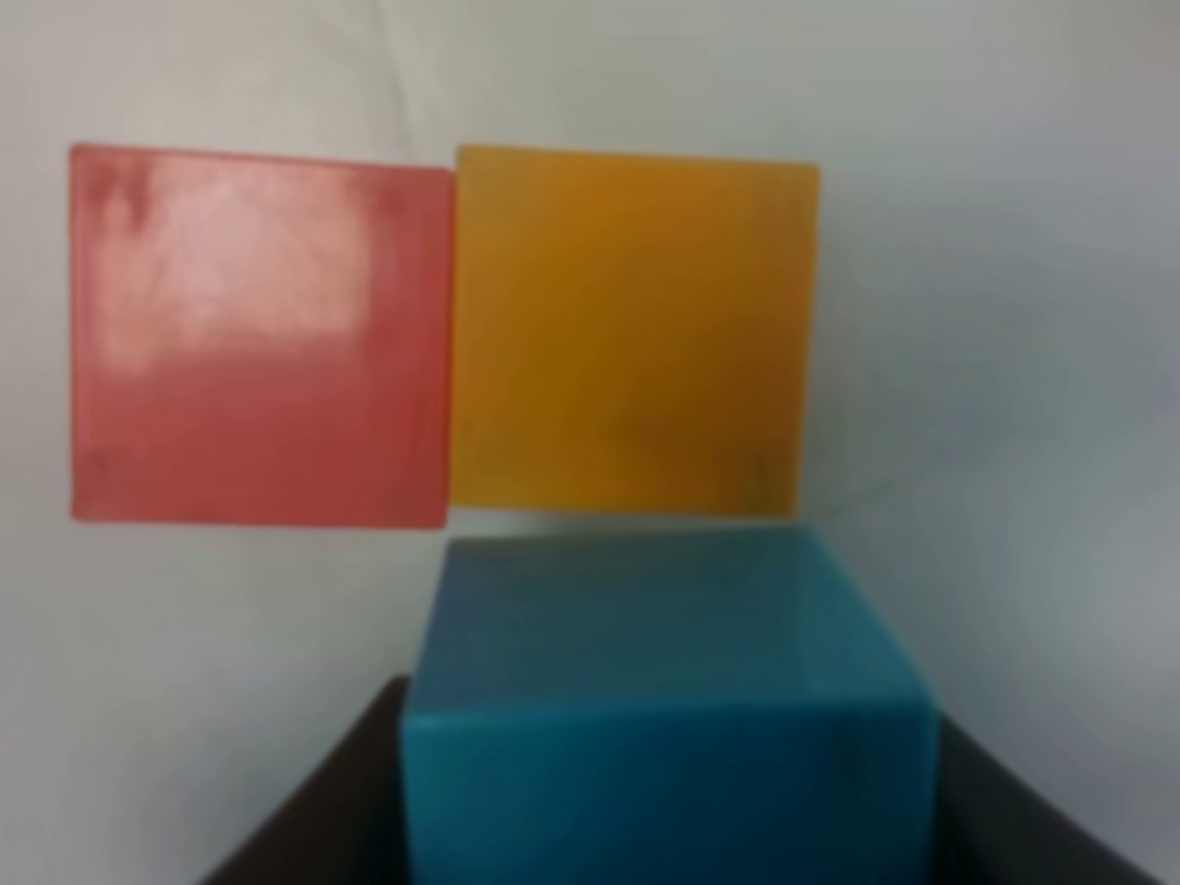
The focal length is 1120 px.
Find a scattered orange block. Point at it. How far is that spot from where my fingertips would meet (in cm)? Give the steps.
Where the fingertips would meet: pixel (617, 724), depth: about 12.0 cm
Scattered orange block: pixel (631, 330), depth: about 12.4 cm
Ahead = object depth - fingertip depth = 12.4 - 12.0 = 0.4 cm
Right of the fingertips: about 0.2 cm
Down from the fingertips: about -4.2 cm
Total distance = sqrt(ahead^2 + right^2 + down^2) = sqrt(0.4^2 + 0.2^2 + (-4.2)^2) = 4.2 cm
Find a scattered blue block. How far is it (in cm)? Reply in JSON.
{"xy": [664, 708], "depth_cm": 8.9}
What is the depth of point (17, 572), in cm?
16.0
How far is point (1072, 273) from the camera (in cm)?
16.5
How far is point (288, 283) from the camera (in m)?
0.120
